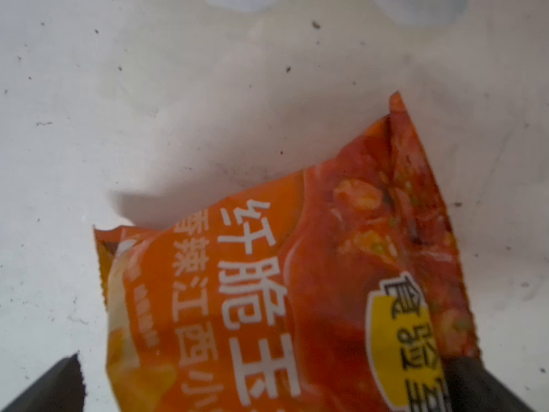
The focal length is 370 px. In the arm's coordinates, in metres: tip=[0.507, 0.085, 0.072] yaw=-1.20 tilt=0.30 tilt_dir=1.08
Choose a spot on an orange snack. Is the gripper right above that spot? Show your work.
Orange snack: at (278, 303)
Where the gripper would land: (259, 379)
Gap right in the image ≈ 0.005 m
Gap up in the image ≈ 0.021 m
Image right, in the arm's axes = (cos(yaw), sin(yaw)) = (cos(-1.20), sin(-1.20)) = (0.362, -0.932)
Image up, in the arm's axes = (-sin(yaw), cos(yaw)) = (0.932, 0.362)
Move = gap right · image right + gap up · image up = 0.005 · (0.362, -0.932) + 0.021 · (0.932, 0.362) = (0.021, 0.003) m
New position = tip + move = (0.507, 0.085) + (0.021, 0.003) = (0.528, 0.088) m
Distance to move = √(0.021² + 0.003²) = 0.021 m
Lined up (within 0.02 m)? 0.021 ≥ 0.02, so no
